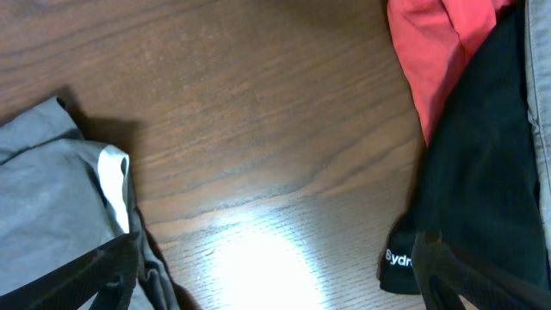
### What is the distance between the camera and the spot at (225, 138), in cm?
25.0 cm

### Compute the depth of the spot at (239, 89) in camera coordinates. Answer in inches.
9.6 in

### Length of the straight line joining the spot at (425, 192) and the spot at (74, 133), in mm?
316 mm

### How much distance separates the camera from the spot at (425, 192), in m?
0.242 m

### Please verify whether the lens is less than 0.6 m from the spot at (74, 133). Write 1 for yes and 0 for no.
1

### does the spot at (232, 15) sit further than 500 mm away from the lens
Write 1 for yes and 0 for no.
0

